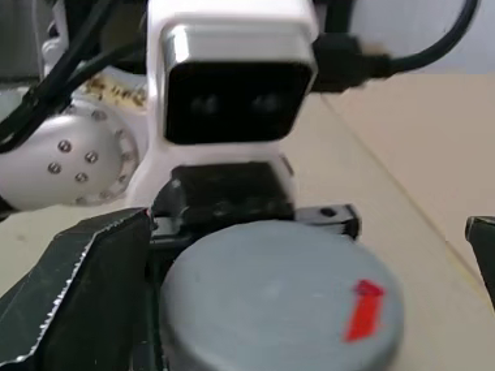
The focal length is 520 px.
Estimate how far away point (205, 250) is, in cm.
11.3
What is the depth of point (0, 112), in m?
0.242
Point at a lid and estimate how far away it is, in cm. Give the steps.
Location: (283, 314)
Endpoints: (162, 322), (403, 322)
Size in the image = 403 - 162 = 241 px
Real size ~ 4.5 cm
Distance = focal length * real size / size in the image = 520 * 4.5 / 241 = 9.7 cm
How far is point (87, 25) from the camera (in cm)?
15.2
